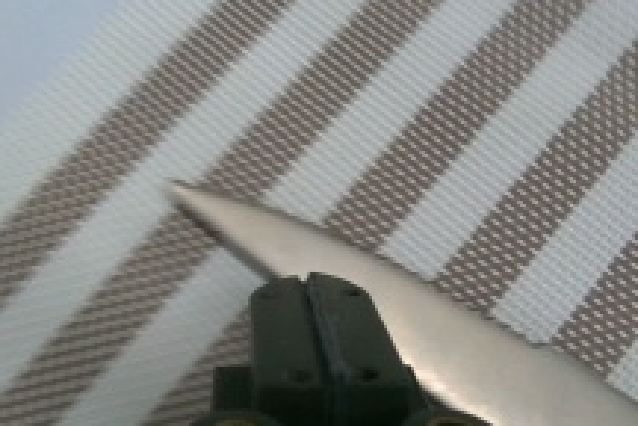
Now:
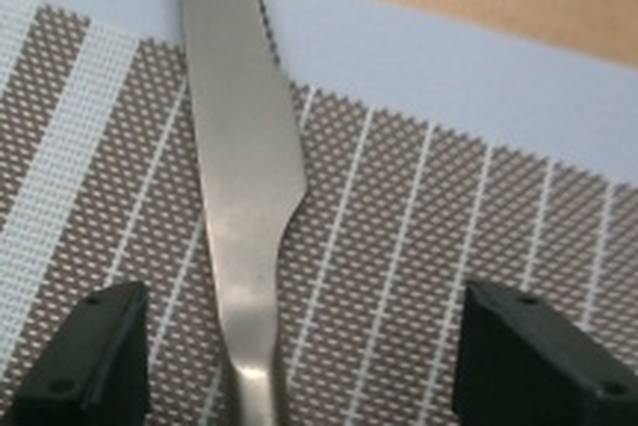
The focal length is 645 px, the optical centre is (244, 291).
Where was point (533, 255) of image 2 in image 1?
out of view
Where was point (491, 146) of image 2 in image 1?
out of view
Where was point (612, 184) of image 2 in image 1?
out of view
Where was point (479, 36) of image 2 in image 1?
out of view
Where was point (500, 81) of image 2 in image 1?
out of view
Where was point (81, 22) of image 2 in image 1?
out of view
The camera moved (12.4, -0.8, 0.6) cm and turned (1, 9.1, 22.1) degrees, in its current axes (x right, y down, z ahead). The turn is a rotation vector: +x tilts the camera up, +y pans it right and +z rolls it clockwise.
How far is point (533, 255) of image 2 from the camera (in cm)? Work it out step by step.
In image 1: out of view, so can't triangulate
Depth by eye ≈ 13.0 cm
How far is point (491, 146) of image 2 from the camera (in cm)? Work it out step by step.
In image 1: out of view, so can't triangulate
Depth by eye ≈ 13.4 cm
